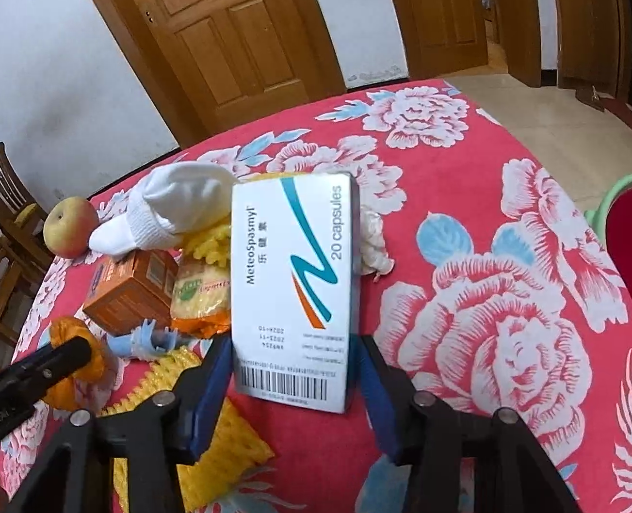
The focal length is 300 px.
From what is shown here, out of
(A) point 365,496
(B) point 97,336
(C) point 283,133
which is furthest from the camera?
(C) point 283,133

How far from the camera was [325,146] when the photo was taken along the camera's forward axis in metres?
0.247

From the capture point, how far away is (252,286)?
11.1 cm

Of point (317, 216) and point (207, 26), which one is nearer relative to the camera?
point (317, 216)

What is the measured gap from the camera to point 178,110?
1.388 m

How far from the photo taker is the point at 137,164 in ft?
5.107

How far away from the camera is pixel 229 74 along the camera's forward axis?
141.7 cm

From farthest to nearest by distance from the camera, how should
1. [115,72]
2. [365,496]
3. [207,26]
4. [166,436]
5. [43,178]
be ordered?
[43,178], [207,26], [115,72], [365,496], [166,436]

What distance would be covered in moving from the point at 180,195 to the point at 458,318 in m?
0.136

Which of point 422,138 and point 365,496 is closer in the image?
point 365,496

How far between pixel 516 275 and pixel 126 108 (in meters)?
1.819

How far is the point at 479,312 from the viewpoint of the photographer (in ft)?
0.404

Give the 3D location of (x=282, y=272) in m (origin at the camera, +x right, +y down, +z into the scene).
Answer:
(-0.012, 0.006, 0.107)

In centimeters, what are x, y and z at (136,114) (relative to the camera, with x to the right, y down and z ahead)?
(-98.3, -81.3, 130.4)

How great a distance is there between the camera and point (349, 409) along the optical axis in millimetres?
112

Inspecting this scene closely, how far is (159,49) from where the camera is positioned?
1.190 meters

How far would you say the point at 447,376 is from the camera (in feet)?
0.360

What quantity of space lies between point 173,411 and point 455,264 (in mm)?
140

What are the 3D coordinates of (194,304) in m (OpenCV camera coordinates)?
(-0.062, 0.024, 0.143)

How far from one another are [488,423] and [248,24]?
1759 millimetres

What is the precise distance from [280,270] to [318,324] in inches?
0.93

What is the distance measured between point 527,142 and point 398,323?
1.351 m

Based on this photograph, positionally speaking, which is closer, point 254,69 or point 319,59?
point 319,59
